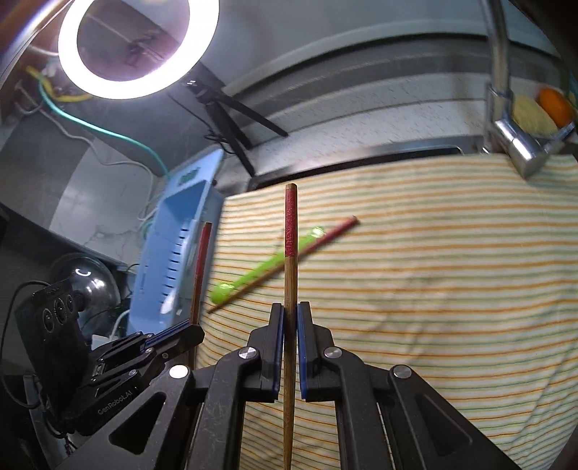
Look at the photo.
Operator: Give the depth of the spot at (353,93) relative to the camera. In metres, please. Round it. Reply in plain English.
Robot: Close to 0.28 m.
Operator: Could you work out the distance between the spot at (212,84) and the spot at (160,278) (metres)? Round it. Reply in plain English.
Robot: ~0.41 m
Operator: Would the spot at (160,278) be farther from the viewpoint than the spot at (229,249)?
Robot: yep
Operator: Does the spot at (422,366) lie beyond 0.06 m of the camera?
Robot: yep
Operator: Need depth of the spot at (149,357) from the camera. In metres, please. Round it. Reply in plain English.
Robot: 0.13 m.
Operator: Is the camera closer to the spot at (450,261) than to the spot at (212,84)?
Robot: yep
